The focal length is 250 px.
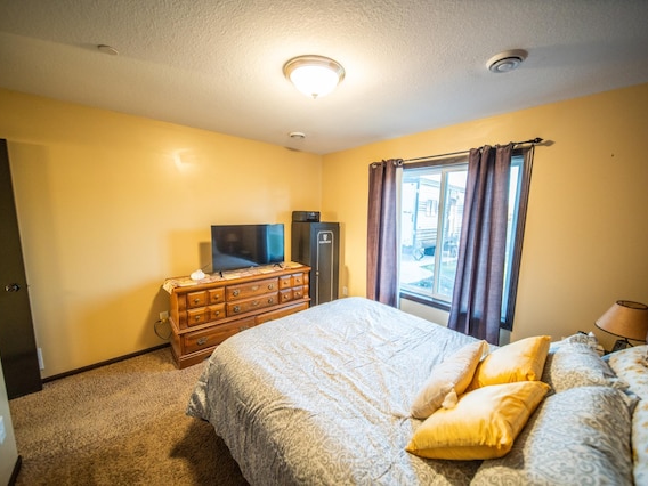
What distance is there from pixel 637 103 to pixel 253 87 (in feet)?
8.85

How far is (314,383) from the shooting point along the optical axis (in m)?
1.33

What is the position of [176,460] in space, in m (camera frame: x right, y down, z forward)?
(-0.92, 1.37, 1.62)

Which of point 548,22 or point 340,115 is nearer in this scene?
point 548,22

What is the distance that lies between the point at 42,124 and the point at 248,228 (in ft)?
6.15

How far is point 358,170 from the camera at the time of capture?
3448 millimetres

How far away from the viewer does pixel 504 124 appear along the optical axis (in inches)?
85.2

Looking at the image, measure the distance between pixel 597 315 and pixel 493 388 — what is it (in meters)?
1.60

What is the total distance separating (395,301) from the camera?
309 centimetres

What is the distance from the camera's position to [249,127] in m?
2.79

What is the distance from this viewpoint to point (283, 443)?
1.06 meters

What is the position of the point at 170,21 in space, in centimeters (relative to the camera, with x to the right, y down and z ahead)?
(-76, -111, 127)

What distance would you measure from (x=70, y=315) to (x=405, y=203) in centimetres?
367

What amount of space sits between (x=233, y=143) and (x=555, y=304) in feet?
12.3

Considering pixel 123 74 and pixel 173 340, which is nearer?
pixel 123 74

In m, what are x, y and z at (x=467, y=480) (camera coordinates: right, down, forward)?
(0.50, 0.83, 0.83)

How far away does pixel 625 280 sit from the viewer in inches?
65.4

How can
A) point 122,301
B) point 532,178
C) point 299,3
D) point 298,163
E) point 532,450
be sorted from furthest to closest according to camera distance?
point 298,163, point 122,301, point 532,178, point 299,3, point 532,450

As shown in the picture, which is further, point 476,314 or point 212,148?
point 212,148

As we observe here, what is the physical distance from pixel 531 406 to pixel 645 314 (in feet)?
4.15

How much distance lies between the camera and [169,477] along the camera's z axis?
4.97ft

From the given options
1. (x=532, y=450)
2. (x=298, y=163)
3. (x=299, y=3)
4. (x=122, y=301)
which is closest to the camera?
(x=532, y=450)

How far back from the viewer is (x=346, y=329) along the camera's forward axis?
6.36 feet
